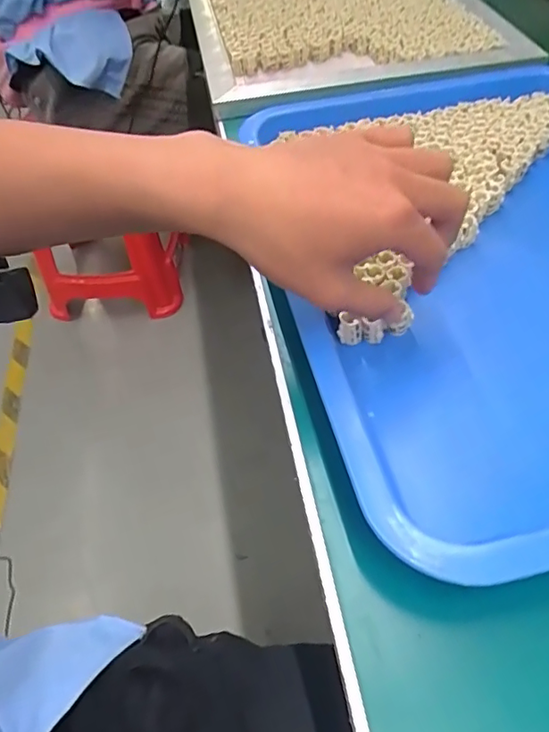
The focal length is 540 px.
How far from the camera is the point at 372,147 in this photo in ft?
0.94

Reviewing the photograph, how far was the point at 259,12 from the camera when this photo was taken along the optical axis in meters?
0.67

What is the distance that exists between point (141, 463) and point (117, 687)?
38.30 inches

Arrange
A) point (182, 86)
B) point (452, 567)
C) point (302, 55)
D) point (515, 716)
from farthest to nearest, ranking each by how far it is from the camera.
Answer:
point (182, 86) → point (302, 55) → point (515, 716) → point (452, 567)

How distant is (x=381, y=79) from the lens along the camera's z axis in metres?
0.55

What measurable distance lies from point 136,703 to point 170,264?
3.806ft

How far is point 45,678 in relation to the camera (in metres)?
0.36

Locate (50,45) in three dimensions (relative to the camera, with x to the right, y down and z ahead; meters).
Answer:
(-0.379, -0.543, 0.911)

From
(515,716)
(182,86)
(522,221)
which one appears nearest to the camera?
(515,716)

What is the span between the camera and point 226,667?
0.37 m

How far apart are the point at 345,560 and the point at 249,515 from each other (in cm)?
83.5

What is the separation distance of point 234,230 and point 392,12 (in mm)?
567

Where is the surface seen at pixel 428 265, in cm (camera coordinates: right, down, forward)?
(8.9, -5.8, 30.8)

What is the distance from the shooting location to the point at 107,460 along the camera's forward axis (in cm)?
132.8

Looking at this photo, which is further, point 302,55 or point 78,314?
point 78,314

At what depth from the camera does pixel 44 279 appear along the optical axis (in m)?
1.35

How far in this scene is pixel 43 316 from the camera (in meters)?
1.42

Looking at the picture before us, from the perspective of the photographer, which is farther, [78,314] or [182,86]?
[78,314]

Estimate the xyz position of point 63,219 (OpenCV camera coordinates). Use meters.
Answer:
(-0.107, -0.075, 0.278)

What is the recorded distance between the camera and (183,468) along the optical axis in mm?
1276

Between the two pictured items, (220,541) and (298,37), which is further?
(220,541)

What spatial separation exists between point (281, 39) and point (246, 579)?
35.09 inches

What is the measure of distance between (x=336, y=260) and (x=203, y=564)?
0.92 meters
